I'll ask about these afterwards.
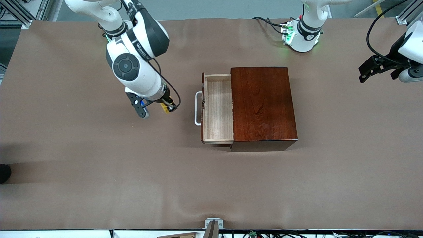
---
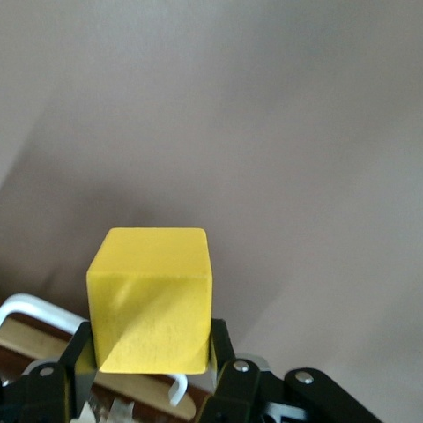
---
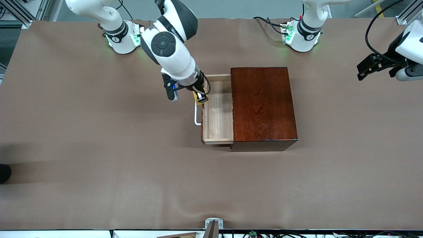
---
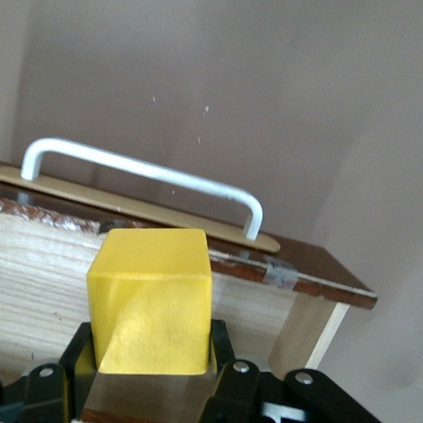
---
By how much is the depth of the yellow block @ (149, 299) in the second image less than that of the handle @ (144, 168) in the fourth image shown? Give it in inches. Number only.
3.8
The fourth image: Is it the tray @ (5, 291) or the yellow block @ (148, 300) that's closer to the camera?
yellow block
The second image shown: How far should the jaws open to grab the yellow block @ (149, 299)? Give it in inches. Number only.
1.9
